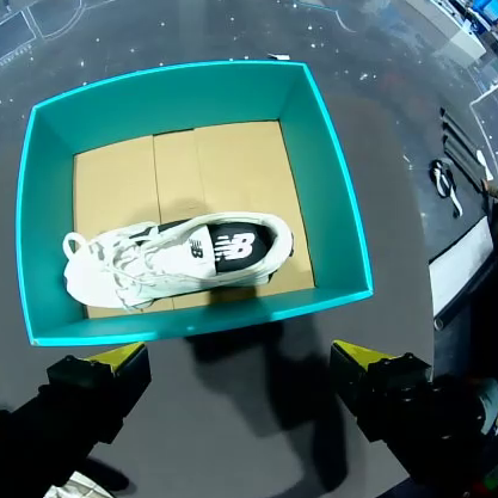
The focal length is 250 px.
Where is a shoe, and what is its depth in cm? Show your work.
Position in the image: (173, 252)
Opposite edges: (174, 223), (183, 294)
Size in the image = sqrt((183 - 174)^2 + (294 - 223)^2) = 72 px
Real size ≈ 7.6 cm
Depth = focal length * real size / size in the image = 250 * 7.6 / 72 = 26.4 cm
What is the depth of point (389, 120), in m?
0.438
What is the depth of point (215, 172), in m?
0.368
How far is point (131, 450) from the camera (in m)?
0.308
